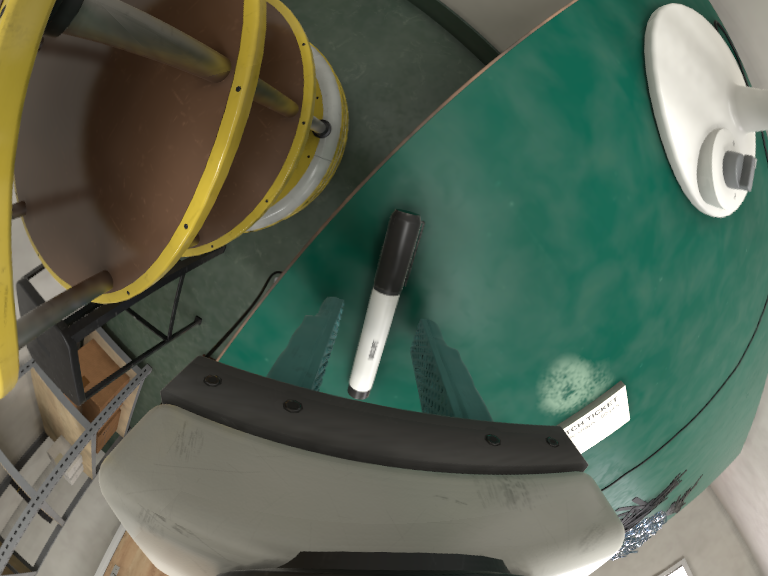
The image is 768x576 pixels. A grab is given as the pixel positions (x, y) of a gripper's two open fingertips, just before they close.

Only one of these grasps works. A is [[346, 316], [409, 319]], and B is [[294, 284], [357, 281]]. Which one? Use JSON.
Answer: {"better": "A", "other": "misses"}

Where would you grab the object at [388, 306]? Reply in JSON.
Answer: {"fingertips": [[350, 304], [408, 318]]}

